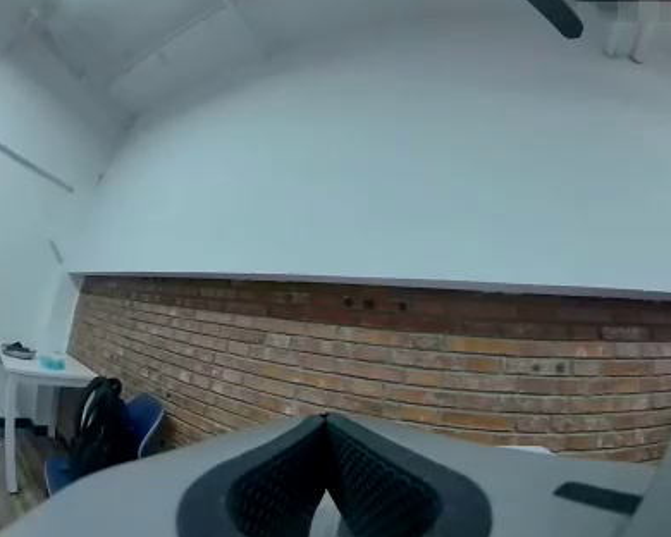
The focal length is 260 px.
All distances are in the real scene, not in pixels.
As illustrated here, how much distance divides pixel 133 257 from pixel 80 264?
2.729ft

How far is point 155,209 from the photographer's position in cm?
131.3

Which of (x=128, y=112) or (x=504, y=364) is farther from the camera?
(x=128, y=112)

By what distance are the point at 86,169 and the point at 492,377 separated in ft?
10.267

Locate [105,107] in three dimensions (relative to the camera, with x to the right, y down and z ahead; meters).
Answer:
(-2.147, -1.618, 1.763)

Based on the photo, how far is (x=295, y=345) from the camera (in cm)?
93.5

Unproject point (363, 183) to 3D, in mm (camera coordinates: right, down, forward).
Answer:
(107, -317, 952)

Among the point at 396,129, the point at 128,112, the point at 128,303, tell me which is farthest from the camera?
the point at 128,112

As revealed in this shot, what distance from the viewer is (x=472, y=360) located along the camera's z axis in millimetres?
753

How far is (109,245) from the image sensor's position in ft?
4.512

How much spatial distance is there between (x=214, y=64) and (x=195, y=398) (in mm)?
2349

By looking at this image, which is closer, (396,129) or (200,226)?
(396,129)

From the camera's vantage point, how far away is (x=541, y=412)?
0.629 metres

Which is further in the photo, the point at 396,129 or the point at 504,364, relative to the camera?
the point at 396,129

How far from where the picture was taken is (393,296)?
0.904 meters

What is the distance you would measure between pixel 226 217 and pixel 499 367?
1198 mm

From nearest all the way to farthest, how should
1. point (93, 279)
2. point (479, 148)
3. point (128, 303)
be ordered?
point (479, 148)
point (128, 303)
point (93, 279)

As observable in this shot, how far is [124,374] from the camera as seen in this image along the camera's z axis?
1.129 m

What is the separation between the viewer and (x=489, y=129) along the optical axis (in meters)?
0.890

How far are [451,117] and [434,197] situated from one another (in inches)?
16.09

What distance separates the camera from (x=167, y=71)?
167.1 centimetres

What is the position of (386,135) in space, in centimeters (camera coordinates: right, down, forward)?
(21.0, -54.4, 100.8)

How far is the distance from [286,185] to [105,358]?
1.541m
